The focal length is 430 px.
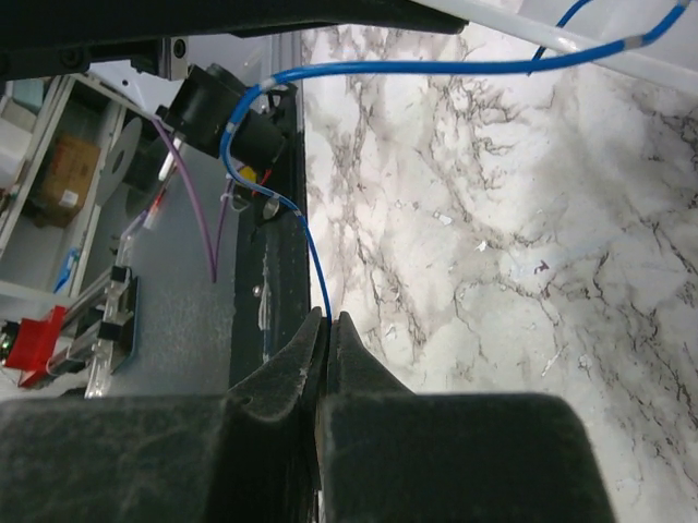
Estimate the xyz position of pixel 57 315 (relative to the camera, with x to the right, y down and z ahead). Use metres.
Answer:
(-0.669, 0.115, 0.958)

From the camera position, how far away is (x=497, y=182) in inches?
12.09

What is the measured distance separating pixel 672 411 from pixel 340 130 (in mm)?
384

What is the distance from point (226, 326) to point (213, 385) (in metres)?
0.067

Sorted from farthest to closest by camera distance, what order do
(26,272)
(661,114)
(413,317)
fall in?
1. (26,272)
2. (413,317)
3. (661,114)

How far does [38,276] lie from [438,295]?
2.459m

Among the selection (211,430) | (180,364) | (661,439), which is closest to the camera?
(211,430)

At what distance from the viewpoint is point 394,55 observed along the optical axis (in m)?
0.446

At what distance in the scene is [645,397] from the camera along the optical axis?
20.8 centimetres

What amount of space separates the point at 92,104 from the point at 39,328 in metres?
2.195

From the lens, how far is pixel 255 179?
55.1cm

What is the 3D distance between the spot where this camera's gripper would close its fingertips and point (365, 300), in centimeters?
21.2

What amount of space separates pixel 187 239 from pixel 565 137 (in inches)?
22.08

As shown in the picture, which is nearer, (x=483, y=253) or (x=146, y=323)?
(x=483, y=253)

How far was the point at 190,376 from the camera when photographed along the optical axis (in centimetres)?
52.0

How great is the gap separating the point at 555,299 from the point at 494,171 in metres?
0.108

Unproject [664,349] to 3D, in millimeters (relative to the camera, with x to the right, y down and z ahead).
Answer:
(154, 42, 208)

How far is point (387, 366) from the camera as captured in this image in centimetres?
32.2

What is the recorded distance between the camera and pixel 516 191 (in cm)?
29.4

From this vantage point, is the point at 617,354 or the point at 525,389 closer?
the point at 617,354

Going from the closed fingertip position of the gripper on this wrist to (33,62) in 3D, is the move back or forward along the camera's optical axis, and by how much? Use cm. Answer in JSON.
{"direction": "back", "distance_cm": 5.4}

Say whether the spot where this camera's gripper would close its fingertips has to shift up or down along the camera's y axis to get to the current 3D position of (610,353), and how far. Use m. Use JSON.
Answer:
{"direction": "down", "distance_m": 0.028}

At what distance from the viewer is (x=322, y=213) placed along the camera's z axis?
44.4 cm

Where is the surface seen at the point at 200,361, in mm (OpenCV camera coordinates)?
(-184, 117, 515)

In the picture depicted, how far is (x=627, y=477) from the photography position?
0.202 m

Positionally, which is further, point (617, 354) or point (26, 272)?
point (26, 272)

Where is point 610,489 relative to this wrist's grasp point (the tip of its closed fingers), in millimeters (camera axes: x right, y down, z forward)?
(131, 90, 56)
